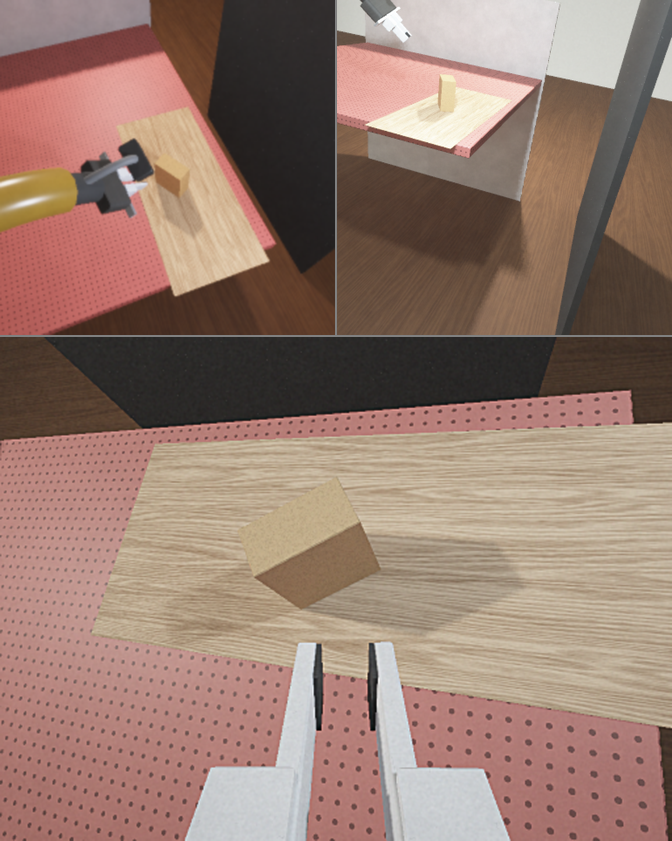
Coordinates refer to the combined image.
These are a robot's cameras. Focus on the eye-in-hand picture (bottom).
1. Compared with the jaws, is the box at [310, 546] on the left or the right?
Pretty sure it's left.
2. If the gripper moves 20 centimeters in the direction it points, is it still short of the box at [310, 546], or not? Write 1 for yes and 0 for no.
0
